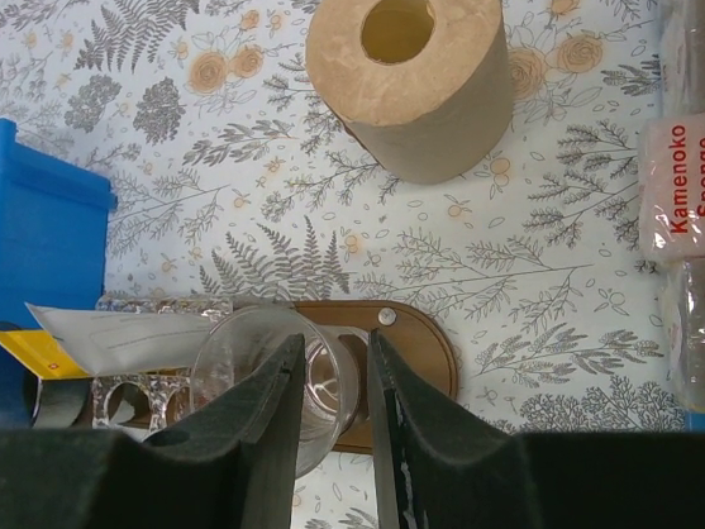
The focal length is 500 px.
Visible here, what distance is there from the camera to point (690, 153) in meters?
0.242

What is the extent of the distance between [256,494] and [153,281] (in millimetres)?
398

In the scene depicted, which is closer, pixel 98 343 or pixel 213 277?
pixel 98 343

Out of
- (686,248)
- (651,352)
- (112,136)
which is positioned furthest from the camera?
(112,136)

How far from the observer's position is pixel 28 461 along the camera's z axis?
0.032 metres

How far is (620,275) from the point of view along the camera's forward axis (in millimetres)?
307

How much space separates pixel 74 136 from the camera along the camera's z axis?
0.492m

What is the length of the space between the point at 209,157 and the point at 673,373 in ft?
1.204

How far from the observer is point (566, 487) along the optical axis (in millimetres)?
32

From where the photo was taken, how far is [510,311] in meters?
0.326

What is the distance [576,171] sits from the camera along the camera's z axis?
12.76 inches

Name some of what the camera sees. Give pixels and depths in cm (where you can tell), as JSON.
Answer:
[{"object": "tray", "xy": [423, 347], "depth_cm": 31.6}, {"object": "clear cup", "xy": [265, 361]}]

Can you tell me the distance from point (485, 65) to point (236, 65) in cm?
25.7

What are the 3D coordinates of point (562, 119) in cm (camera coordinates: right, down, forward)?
(13.8, -9.5, 33.1)

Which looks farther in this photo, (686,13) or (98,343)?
(686,13)

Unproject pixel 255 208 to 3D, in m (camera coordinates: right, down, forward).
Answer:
(-0.080, -0.046, 0.405)

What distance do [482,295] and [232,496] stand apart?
11.66 inches

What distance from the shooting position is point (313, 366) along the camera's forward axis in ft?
1.086
